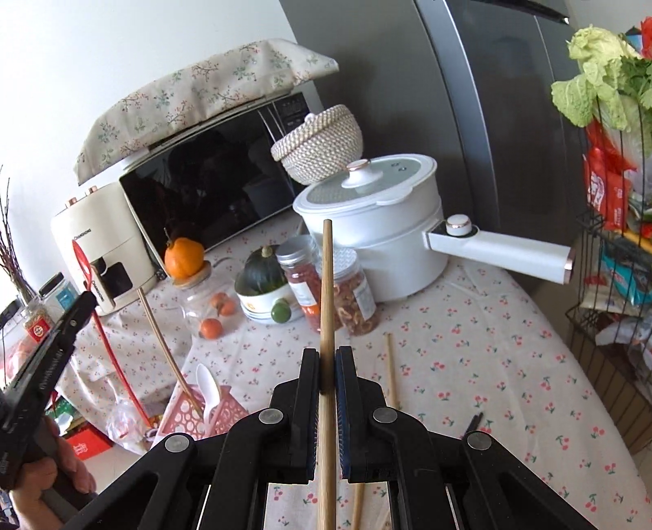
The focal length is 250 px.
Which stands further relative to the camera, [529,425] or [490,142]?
[490,142]

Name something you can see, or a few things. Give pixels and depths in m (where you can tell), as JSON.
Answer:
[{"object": "wooden chopstick", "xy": [327, 285]}, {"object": "pink basket", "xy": [191, 415], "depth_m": 0.309}]

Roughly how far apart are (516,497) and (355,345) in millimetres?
387

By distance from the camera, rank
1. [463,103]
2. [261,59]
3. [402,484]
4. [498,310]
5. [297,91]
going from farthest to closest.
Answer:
[297,91] → [261,59] → [463,103] → [498,310] → [402,484]

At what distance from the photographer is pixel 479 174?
53.4 centimetres

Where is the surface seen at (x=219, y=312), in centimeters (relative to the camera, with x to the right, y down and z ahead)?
(-22.5, 7.8, 59.4)

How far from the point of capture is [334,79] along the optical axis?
30.05 inches

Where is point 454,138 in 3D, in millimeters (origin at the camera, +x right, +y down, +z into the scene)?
(261, -279, 538)

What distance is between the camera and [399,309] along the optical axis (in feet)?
1.499

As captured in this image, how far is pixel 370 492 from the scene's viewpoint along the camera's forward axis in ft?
0.791

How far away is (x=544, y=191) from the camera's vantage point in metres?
0.619

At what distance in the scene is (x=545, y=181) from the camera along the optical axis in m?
0.612

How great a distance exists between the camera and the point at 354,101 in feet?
2.454

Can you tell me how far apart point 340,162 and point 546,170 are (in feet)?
1.849

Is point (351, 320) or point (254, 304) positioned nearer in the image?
point (351, 320)

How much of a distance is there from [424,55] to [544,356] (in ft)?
1.863

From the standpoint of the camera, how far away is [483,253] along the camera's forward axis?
343mm

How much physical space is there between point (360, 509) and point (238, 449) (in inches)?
9.88
